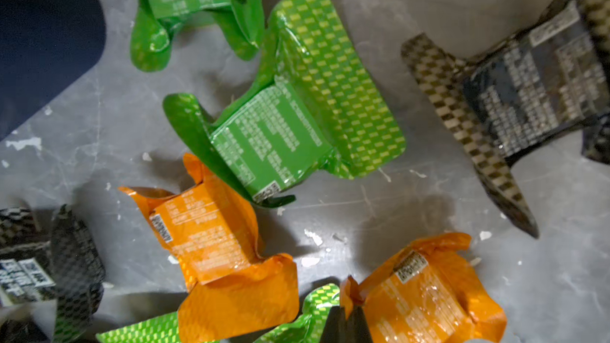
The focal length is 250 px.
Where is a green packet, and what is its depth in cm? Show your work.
Position in the image: (310, 119)
Edge pixels: (196, 154), (362, 63)
Apparent size = √((362 − 196)² + (154 − 63)²) = 189 px
Physical size ≈ 7.5 cm
Depth = focal length × physical size / apparent size = 250 × 7.5 / 189 = 9.9 cm
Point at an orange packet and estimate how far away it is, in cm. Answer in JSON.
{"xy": [425, 301], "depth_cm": 9.0}
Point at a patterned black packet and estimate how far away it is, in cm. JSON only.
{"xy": [548, 85], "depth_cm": 8.2}
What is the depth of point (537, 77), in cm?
8.2
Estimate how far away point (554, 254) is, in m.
0.12
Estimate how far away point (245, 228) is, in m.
0.12
